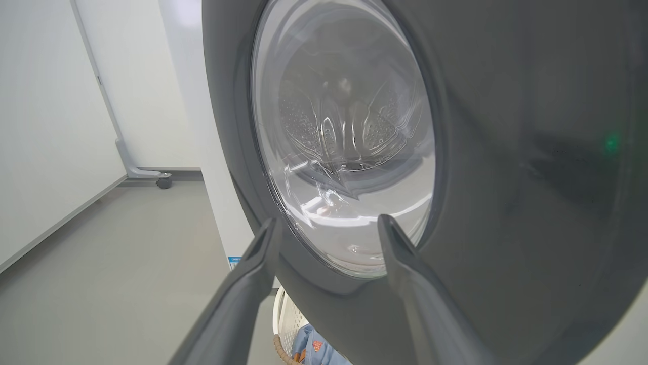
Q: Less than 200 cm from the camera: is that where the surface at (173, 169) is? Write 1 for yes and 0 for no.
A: 1
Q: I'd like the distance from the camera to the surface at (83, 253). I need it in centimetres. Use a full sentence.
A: The distance between the lens and the surface at (83, 253) is 73 cm.
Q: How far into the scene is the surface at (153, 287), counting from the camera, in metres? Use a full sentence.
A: The range from the camera to the surface at (153, 287) is 0.64 m.
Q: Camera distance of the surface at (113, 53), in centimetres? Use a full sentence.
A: The surface at (113, 53) is at a depth of 82 cm.
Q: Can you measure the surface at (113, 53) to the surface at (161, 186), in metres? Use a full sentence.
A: The straight-line distance between the surface at (113, 53) and the surface at (161, 186) is 0.51 m.
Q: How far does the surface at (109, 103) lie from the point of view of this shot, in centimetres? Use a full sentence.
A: The camera sees the surface at (109, 103) at a depth of 91 cm.
